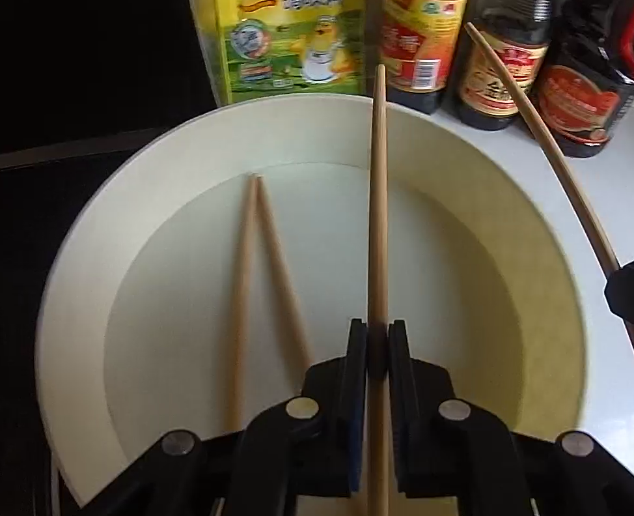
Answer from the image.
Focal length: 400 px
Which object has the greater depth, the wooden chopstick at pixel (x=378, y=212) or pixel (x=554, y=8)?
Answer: pixel (x=554, y=8)
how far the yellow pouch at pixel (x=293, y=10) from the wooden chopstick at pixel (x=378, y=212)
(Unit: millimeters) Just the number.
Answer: 240
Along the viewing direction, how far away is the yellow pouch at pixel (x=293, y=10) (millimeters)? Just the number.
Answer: 287
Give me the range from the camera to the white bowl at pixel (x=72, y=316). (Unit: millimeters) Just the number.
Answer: 203
